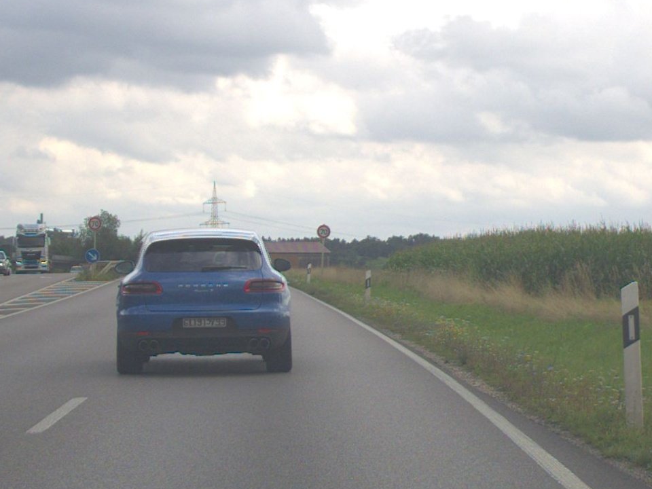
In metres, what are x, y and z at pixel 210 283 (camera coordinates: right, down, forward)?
(-1.19, 0.40, 24.07)

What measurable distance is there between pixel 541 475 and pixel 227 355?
11091mm

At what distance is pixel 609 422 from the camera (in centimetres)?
1724

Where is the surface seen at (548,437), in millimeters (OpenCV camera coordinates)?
(1591, 1367, 16616)

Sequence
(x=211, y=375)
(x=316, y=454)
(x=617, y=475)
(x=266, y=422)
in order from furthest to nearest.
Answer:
(x=211, y=375), (x=266, y=422), (x=316, y=454), (x=617, y=475)

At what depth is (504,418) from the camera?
18179mm

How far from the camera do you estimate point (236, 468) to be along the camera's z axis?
14.5 metres

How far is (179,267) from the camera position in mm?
24292

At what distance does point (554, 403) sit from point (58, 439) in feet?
16.2

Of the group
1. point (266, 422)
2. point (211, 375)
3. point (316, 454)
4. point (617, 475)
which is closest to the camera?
point (617, 475)

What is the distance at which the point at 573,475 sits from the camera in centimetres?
1381

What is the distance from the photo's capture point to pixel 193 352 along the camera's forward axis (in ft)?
80.7

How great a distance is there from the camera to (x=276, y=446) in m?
16.0

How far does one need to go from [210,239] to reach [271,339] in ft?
4.28

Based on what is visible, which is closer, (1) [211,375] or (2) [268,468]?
(2) [268,468]

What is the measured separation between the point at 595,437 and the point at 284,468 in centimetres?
314

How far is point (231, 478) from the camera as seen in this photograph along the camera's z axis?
1389 centimetres

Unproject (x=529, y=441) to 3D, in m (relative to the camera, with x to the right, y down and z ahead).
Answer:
(1.41, 1.35, 16.06)

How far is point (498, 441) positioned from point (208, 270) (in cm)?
845

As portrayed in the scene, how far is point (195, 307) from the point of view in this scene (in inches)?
947

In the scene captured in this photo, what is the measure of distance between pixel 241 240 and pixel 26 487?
1112cm

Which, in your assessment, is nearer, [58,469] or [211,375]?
[58,469]
